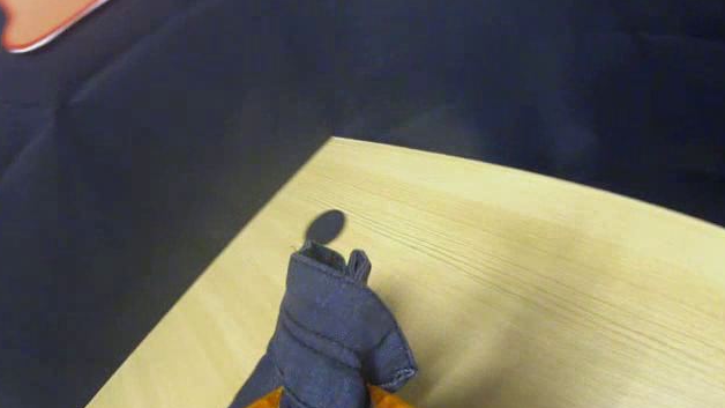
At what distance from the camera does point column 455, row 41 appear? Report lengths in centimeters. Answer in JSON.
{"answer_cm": 60.0}

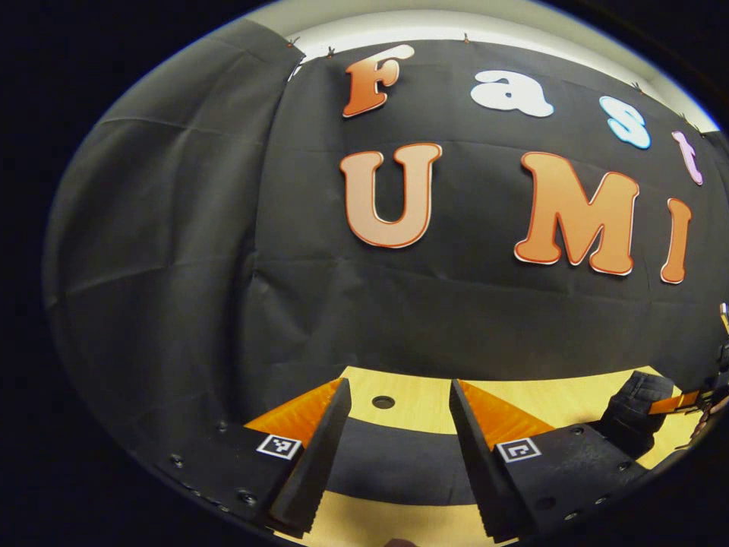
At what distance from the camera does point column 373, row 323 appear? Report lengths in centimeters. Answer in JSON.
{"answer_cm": 77.7}

